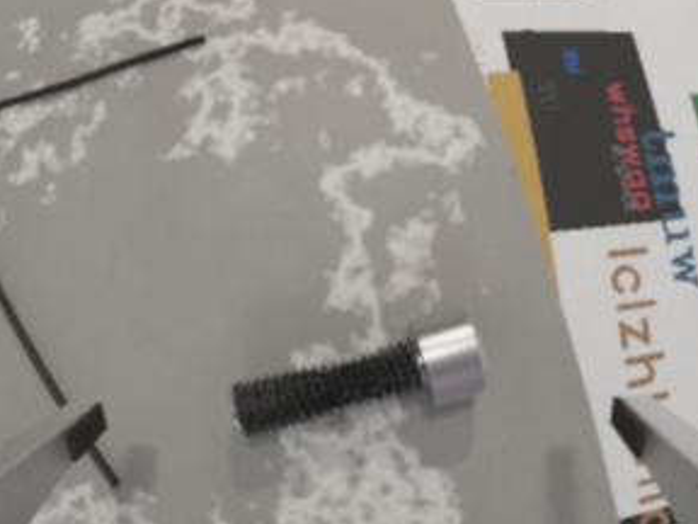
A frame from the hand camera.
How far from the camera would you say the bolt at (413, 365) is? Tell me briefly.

146 millimetres from the camera.

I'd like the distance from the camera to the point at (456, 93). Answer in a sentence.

I'd estimate 181 millimetres.

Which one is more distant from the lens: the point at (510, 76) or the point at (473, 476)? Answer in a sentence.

I'd go with the point at (510, 76).

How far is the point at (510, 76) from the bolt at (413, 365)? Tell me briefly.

104 millimetres

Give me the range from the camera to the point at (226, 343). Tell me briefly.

Roughly 165 millimetres.

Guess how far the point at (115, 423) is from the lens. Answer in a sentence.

The depth is 160 millimetres.

